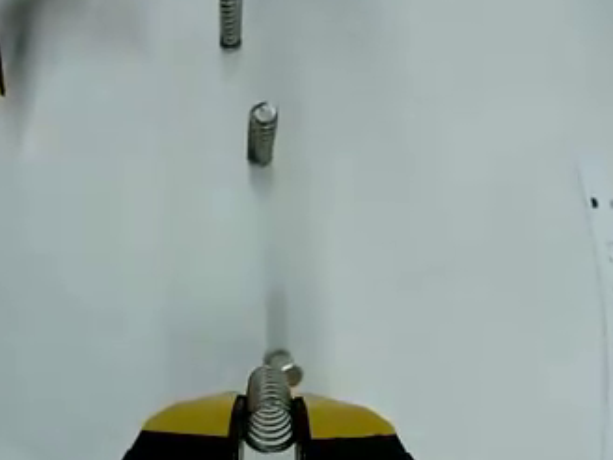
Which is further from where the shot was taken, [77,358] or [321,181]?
[321,181]

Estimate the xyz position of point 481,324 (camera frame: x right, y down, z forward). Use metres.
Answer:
(0.124, 0.066, 0.252)

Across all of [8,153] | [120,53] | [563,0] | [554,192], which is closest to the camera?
[8,153]

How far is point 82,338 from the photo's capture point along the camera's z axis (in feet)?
0.678

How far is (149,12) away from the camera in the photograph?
0.270m

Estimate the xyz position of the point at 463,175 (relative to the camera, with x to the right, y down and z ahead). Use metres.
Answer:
(0.117, -0.040, 0.277)

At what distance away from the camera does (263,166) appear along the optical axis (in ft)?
0.828

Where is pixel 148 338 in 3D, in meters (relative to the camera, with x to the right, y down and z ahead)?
(-0.093, 0.065, 0.215)

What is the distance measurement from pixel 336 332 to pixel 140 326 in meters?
0.118

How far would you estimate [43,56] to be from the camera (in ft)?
0.807

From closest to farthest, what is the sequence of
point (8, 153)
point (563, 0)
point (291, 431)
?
1. point (291, 431)
2. point (8, 153)
3. point (563, 0)

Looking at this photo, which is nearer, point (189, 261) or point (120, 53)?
point (189, 261)

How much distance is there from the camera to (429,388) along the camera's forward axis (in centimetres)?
23.6

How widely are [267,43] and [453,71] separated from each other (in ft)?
0.519

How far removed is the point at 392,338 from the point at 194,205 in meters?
0.150

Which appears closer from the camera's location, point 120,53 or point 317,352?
point 317,352

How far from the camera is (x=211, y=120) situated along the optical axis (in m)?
0.255

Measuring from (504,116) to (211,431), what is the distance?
325 millimetres

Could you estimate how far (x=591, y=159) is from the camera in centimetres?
31.4

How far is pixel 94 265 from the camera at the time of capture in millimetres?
219

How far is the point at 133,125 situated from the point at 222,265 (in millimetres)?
115

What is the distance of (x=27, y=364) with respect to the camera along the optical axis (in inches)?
7.67

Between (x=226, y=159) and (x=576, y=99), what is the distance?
14.32 inches
